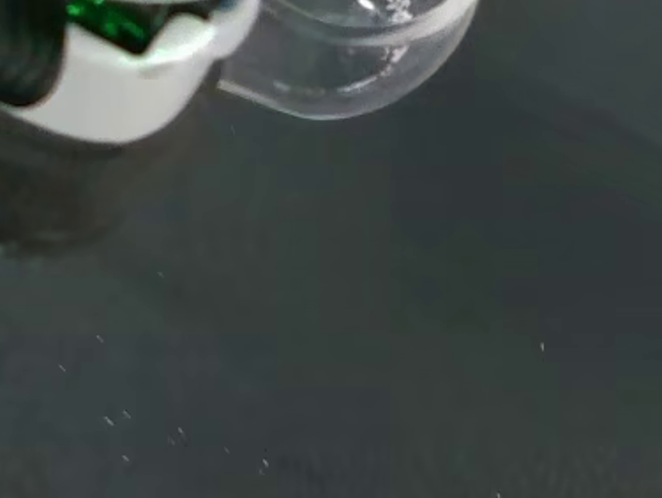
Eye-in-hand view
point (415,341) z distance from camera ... 31.0 centimetres
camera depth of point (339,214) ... 33.5 centimetres
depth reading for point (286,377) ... 27.6 centimetres
